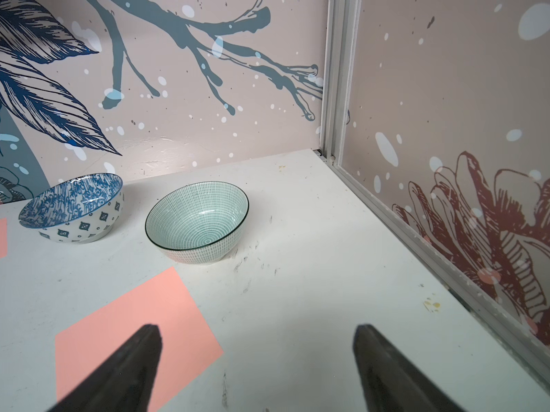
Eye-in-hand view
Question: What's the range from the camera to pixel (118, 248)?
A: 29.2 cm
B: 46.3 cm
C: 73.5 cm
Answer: A

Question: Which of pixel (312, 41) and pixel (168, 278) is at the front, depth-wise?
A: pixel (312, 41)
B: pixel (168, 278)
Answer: B

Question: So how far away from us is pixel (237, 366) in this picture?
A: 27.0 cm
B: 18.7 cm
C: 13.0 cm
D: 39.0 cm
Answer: B

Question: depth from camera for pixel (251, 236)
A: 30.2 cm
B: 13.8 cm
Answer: A

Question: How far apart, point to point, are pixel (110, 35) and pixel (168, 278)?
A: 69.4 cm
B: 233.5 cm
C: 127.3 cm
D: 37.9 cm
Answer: D

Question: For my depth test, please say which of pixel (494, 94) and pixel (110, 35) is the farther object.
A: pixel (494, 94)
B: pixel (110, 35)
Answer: B

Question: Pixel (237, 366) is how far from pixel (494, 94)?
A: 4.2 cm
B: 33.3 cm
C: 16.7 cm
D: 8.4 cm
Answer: B

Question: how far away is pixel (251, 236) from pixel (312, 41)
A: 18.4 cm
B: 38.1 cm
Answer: B

